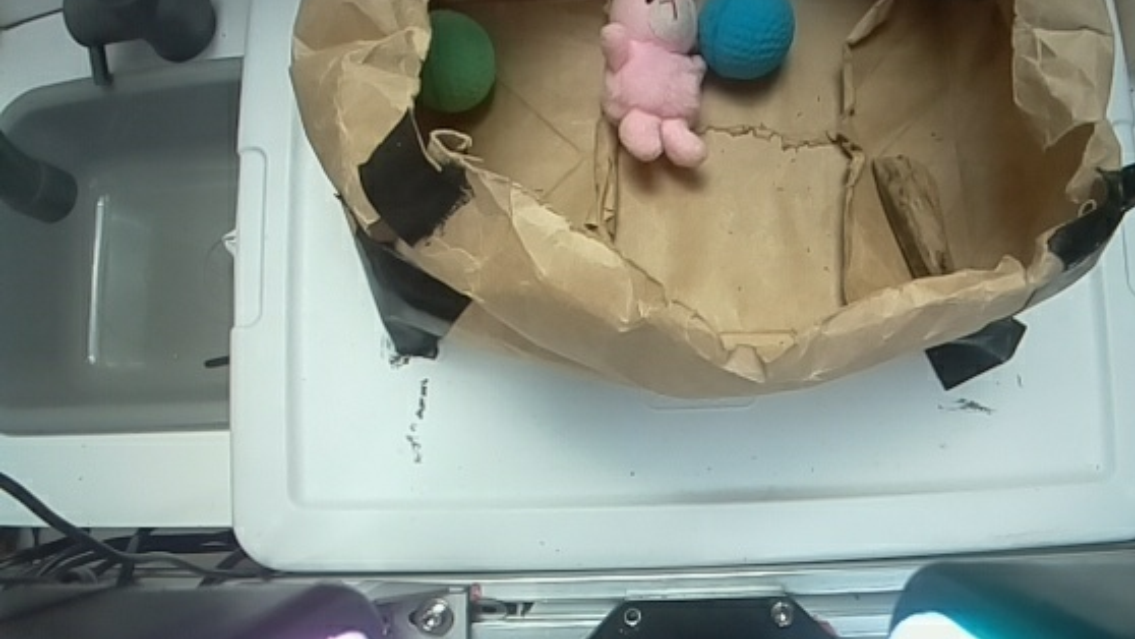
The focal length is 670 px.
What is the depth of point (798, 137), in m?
0.30
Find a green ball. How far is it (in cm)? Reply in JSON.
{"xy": [458, 60], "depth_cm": 27.8}
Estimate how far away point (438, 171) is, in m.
0.18
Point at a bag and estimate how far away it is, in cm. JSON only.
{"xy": [672, 351], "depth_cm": 18.1}
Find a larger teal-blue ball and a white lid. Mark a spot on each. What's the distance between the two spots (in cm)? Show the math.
Larger teal-blue ball: pixel (747, 29), depth ≈ 27.1 cm
White lid: pixel (712, 483), depth ≈ 28.9 cm
Offset across the image ≈ 18.9 cm
Depth offset = 28.9 − 27.1 = 1.8 cm
Straight-line distance = √(offset across the image² + depth offset²) = √(18.9² + 1.8²) = 19.0 cm
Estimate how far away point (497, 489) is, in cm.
29.1
